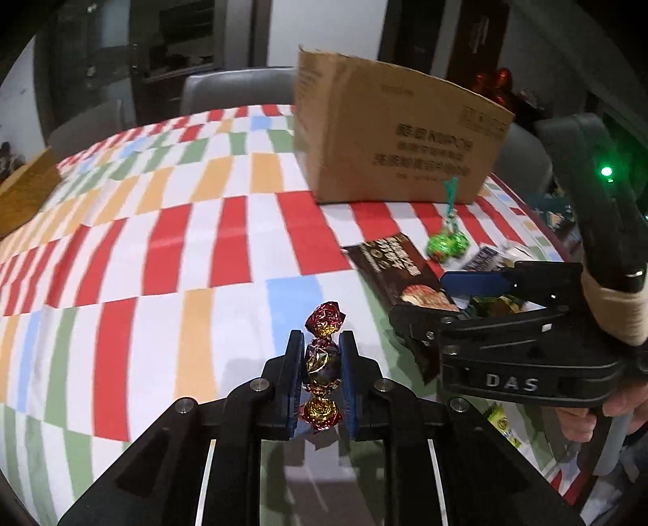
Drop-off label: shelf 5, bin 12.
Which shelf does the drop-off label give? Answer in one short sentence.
The label gives shelf 5.
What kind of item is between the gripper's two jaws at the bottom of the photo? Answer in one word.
Candy
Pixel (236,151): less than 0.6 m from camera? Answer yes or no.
Yes.
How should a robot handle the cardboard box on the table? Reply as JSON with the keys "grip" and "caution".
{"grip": "hold it by opposite sides", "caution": "avoid squeezing hard enough to crush the cardboard"}
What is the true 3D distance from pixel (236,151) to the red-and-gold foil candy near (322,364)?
0.334 m.
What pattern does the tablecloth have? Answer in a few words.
Multicoloured checks and stripes
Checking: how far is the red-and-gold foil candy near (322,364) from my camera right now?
0.104 m.
